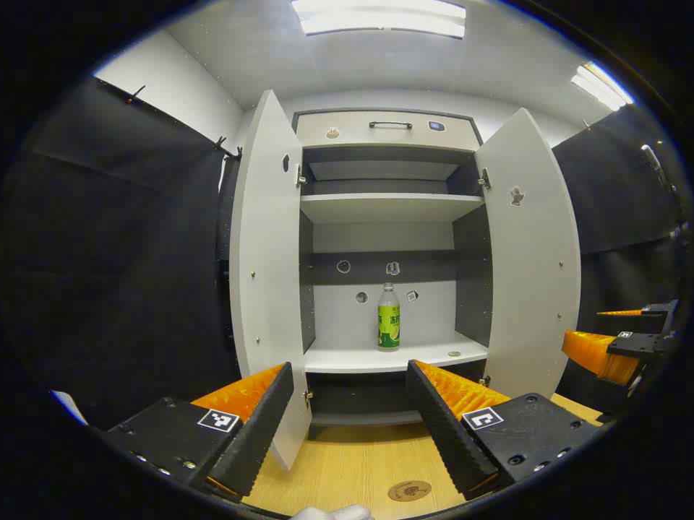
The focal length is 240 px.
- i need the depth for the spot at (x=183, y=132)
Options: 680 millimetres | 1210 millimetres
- 680 millimetres
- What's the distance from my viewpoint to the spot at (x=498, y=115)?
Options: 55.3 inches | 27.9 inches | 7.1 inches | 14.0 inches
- 55.3 inches
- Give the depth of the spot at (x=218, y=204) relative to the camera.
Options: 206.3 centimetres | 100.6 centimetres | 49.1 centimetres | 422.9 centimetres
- 100.6 centimetres
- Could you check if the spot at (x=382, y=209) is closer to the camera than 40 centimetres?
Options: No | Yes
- No
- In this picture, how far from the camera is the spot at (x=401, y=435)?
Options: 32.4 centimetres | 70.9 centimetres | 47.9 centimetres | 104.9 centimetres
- 47.9 centimetres
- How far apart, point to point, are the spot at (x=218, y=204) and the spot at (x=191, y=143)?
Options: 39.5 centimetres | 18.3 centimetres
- 39.5 centimetres
